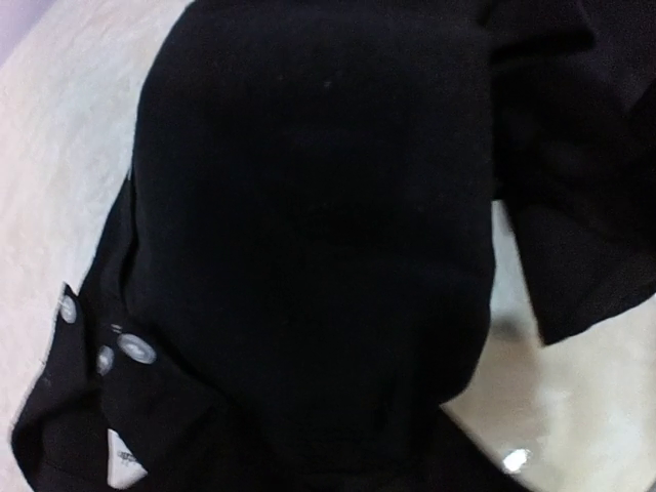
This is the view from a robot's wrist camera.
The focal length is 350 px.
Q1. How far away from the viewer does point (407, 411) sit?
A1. 9.1 centimeters

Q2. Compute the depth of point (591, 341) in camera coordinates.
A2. 9.7 centimeters

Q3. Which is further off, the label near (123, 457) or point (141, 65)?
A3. point (141, 65)

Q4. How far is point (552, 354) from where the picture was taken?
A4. 10.0 centimeters

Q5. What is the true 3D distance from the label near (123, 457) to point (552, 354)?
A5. 16.6 centimeters

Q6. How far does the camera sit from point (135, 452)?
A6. 10.0 centimeters

